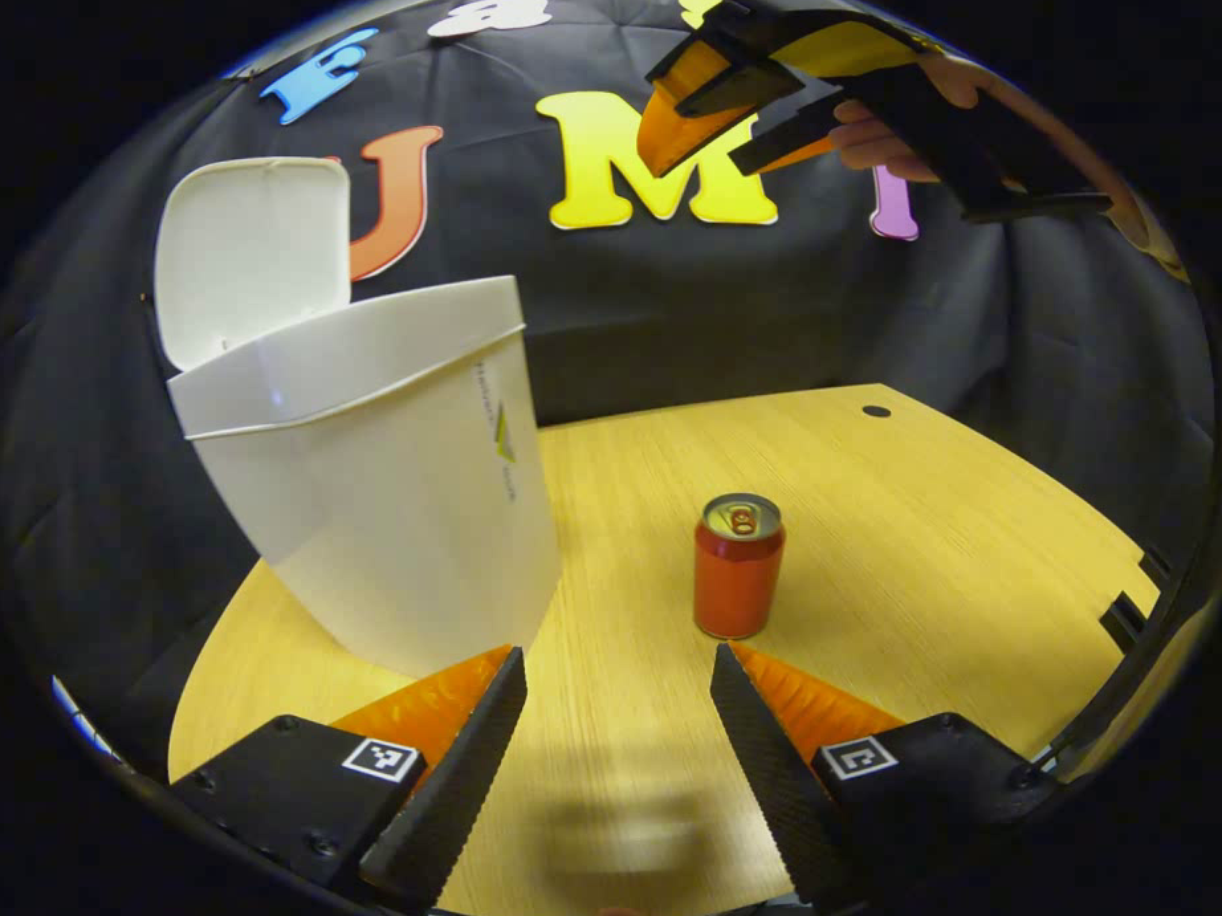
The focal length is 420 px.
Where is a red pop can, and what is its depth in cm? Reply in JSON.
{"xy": [738, 530], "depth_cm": 24.5}
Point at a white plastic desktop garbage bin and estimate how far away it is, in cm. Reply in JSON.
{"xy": [355, 411], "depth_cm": 14.0}
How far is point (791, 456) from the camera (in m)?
0.52
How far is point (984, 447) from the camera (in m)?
0.52
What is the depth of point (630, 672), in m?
0.27
